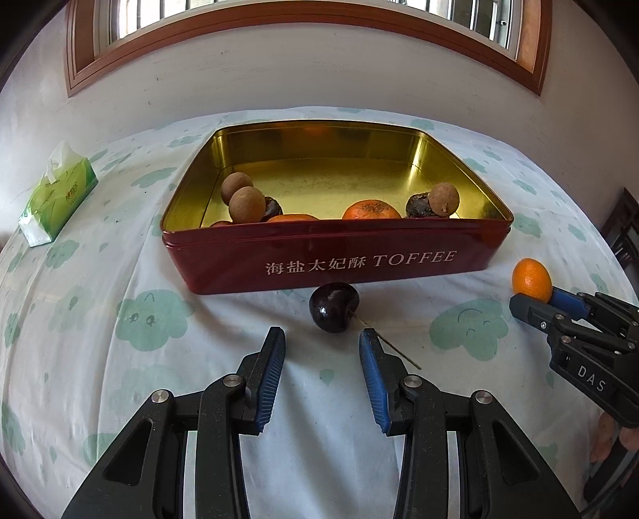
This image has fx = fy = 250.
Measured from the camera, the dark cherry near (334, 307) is 12 cm away.
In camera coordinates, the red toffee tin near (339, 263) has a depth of 14 cm.
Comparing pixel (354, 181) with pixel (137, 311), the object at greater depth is pixel (354, 181).
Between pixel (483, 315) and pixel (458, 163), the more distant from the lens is pixel (458, 163).
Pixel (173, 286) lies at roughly 15 cm from the camera.
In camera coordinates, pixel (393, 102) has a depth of 52 cm.
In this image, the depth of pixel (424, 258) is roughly 15 cm.
